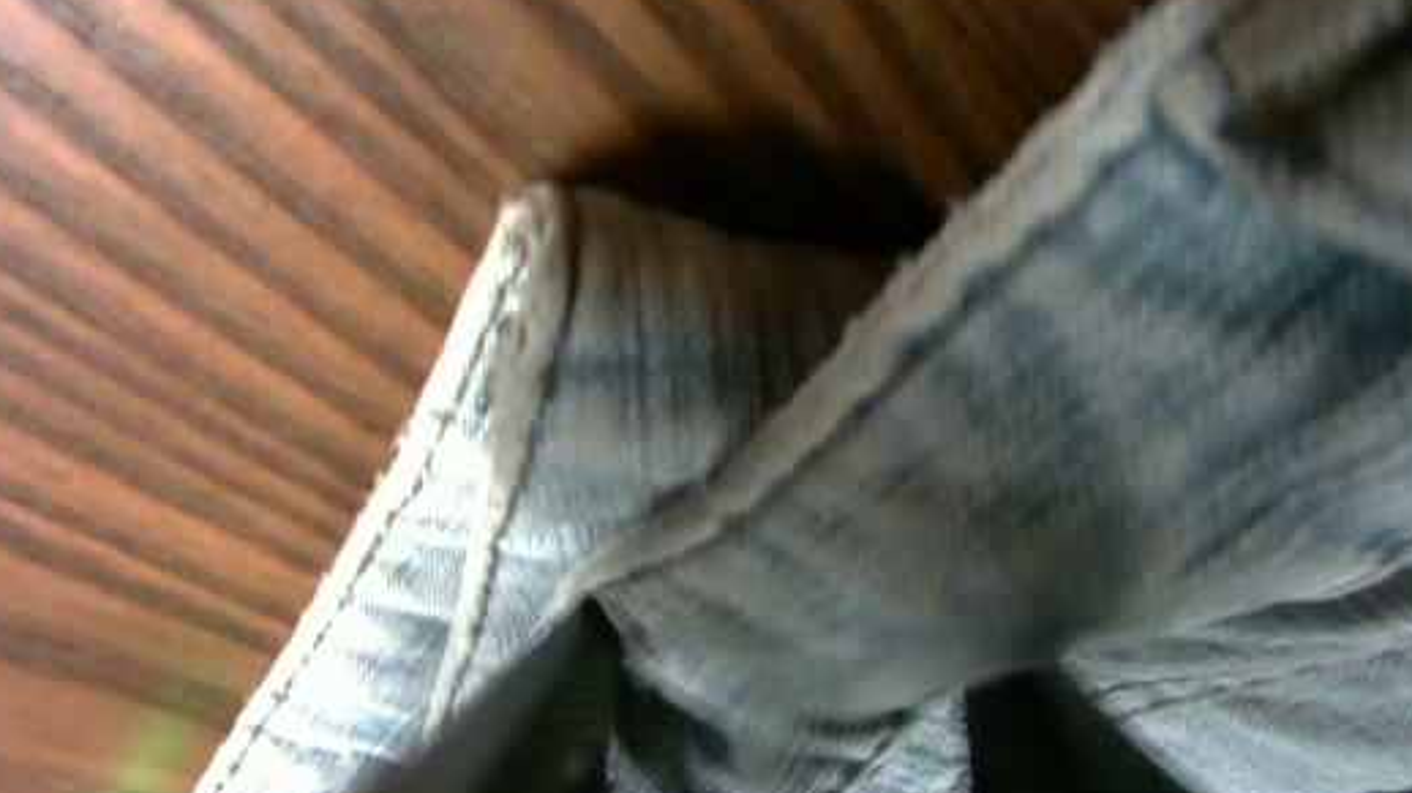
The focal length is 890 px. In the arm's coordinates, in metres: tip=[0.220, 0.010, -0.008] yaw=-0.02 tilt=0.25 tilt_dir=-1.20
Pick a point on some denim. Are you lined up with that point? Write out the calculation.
Denim: at (1214, 445)
Going straight down, the gripper lands at: (785, 637)
Error right in the picture: about 0.033 m
Error up in the picture: about 0.035 m
Picture right, in the arm's axes = (cos(yaw), sin(yaw)) = (cos(-0.02), sin(-0.02)) = (1.000, -0.020)
Picture up, in the arm's axes = (-sin(yaw), cos(yaw)) = (0.020, 1.000)
Move = error right * picture right + error up * picture up = 0.033 * (1.000, -0.020) + 0.035 * (0.020, 1.000) = (0.034, 0.034) m
New position = tip + move = (0.220, 0.010) + (0.034, 0.034) = (0.254, 0.044) m
Distance to move = sqrt(0.034^2 + 0.034^2) = 0.048 m
Lined up (within 0.02 m)? 0.048 >= 0.02, so no
